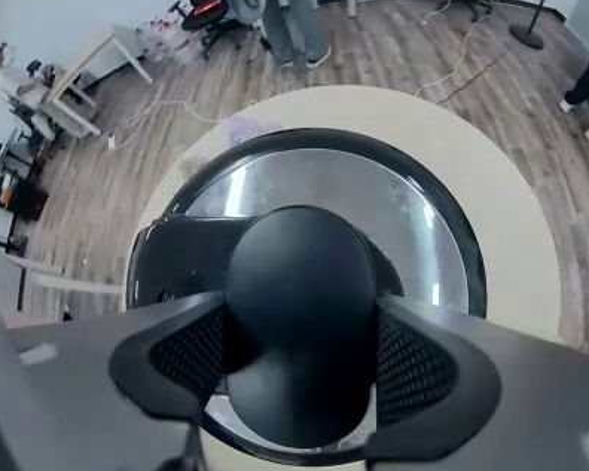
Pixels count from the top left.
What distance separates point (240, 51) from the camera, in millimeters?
1859 millimeters
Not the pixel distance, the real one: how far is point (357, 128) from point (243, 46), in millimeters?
2361 millimeters
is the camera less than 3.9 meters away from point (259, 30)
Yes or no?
yes
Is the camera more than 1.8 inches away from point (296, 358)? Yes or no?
yes
